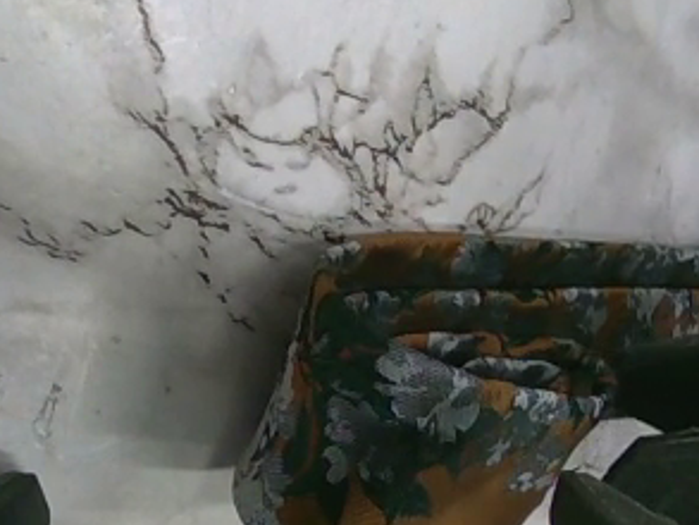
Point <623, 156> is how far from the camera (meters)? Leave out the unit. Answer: 0.250
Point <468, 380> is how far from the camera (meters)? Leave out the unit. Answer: 0.150
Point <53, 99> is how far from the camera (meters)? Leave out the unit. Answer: 0.133
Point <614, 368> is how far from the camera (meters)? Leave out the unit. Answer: 0.225
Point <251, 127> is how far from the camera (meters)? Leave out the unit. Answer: 0.160
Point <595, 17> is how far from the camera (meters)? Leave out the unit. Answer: 0.221
